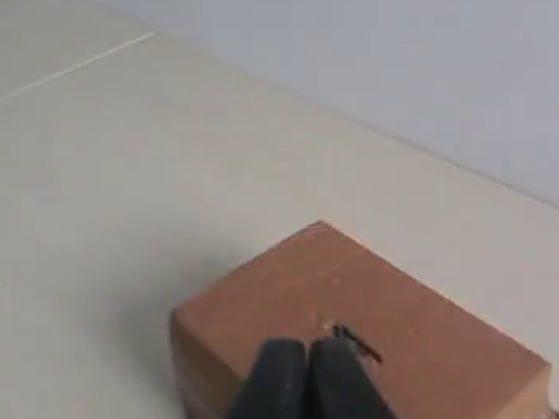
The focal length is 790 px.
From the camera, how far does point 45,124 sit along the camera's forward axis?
35.76 inches

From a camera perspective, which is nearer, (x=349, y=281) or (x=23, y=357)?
(x=349, y=281)

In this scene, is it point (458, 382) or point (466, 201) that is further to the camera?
point (466, 201)

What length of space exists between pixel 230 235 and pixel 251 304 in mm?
229

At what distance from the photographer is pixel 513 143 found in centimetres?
71.9

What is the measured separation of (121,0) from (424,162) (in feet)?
1.687

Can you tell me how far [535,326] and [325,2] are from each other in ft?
1.261

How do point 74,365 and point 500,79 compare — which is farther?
point 500,79

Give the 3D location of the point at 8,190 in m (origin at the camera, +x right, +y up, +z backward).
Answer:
(-0.273, 0.020, -0.811)

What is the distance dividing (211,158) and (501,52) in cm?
31.9

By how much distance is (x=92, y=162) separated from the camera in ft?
2.757

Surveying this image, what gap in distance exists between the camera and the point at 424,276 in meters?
0.663

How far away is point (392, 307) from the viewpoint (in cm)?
49.4

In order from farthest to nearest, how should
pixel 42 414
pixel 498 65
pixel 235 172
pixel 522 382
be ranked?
pixel 235 172 → pixel 498 65 → pixel 42 414 → pixel 522 382

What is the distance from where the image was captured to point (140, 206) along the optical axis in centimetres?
77.4

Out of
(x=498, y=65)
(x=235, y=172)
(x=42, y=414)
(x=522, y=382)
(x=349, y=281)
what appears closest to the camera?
(x=522, y=382)

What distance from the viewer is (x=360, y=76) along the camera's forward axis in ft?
2.678

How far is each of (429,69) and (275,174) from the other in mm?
185

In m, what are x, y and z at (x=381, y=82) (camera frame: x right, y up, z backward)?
(0.104, 0.129, -0.799)

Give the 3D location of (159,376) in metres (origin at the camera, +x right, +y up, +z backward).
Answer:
(-0.090, -0.125, -0.604)

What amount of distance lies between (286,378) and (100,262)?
0.634 metres

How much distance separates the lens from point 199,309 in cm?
50.5

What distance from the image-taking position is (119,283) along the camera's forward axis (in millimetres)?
689
